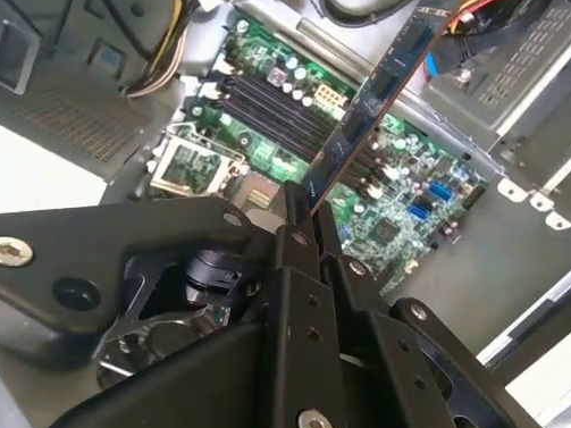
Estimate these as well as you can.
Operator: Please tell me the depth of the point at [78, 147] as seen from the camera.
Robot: 24.2 centimeters
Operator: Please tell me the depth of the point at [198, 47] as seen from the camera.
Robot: 34.3 centimeters
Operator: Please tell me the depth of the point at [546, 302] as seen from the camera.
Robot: 24.7 centimeters
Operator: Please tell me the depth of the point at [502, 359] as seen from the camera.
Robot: 26.2 centimeters
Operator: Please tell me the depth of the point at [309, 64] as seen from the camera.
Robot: 33.8 centimeters
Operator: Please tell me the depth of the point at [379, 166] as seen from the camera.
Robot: 36.5 centimeters
